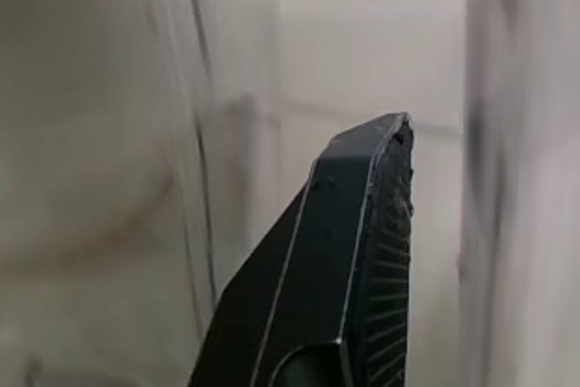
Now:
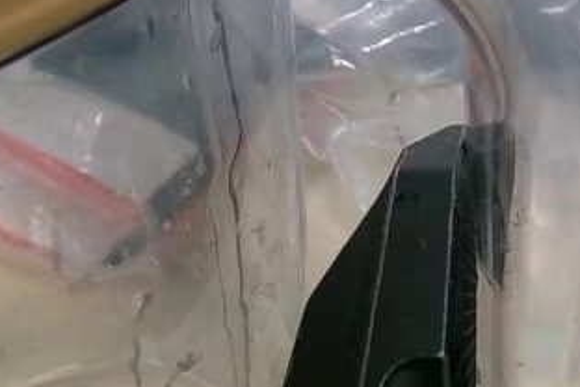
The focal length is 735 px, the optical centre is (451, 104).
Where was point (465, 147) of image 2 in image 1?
on the gripper
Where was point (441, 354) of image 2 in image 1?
on the gripper
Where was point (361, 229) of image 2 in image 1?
on the gripper
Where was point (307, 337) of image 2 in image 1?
on the gripper
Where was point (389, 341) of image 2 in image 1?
on the gripper
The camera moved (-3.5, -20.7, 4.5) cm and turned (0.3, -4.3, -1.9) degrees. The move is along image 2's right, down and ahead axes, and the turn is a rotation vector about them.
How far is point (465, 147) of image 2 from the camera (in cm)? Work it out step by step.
In image 1: it moves with the camera, so can't triangulate
Estimated depth ≈ 8.5 cm
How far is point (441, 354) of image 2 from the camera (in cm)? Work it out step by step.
In image 1: it moves with the camera, so can't triangulate
Estimated depth ≈ 5.9 cm
